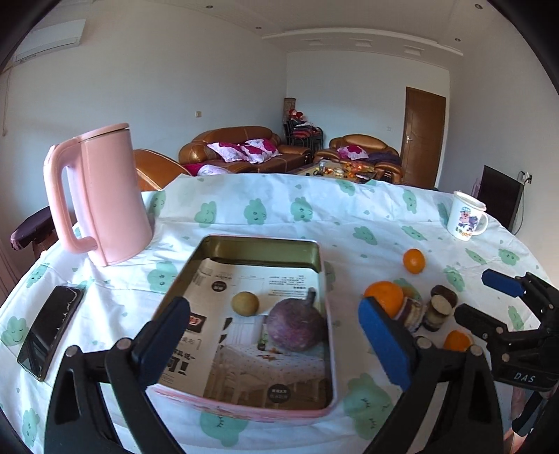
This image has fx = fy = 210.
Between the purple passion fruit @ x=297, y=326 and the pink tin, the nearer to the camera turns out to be the purple passion fruit.
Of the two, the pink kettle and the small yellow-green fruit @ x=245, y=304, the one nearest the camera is the small yellow-green fruit.
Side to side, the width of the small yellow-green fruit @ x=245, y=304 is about 1.1 in.
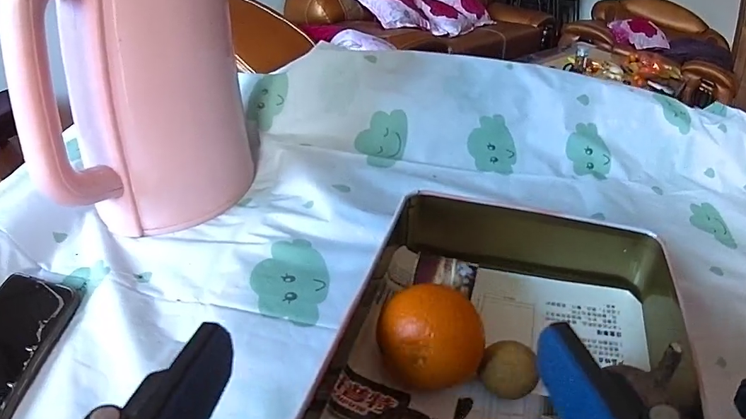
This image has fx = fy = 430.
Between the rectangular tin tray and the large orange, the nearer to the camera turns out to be the large orange.
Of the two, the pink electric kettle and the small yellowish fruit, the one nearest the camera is the small yellowish fruit.
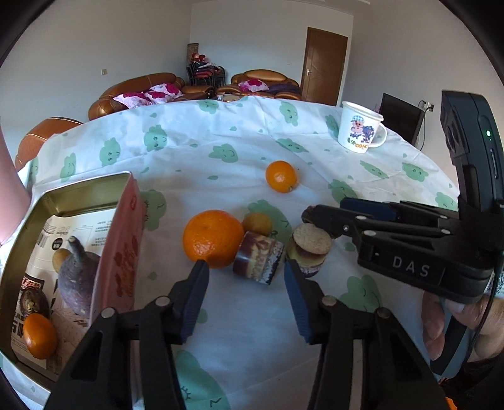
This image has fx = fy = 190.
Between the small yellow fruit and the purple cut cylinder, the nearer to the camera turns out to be the purple cut cylinder.
